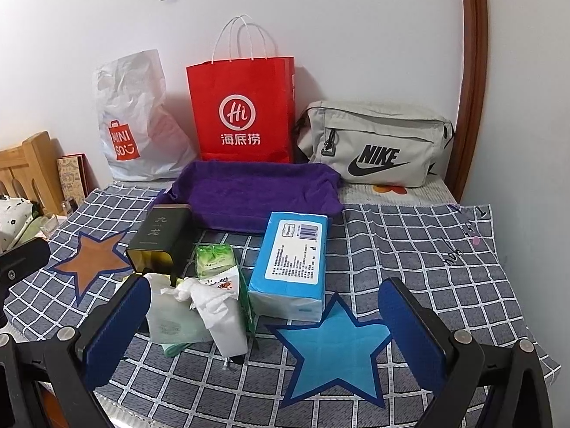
<question>how wide is the blue tissue pack, more than 190 mm? Reply YES or NO.</question>
<answer>NO</answer>
<question>How far into the scene is the purple towel, counting from the camera? Roughly is fine.</question>
<answer>About 572 mm</answer>
<question>Estimate the real-world distance between the purple towel at (229, 195) and the blue star at (335, 350). Roughly is fine.</question>
<answer>About 387 mm</answer>
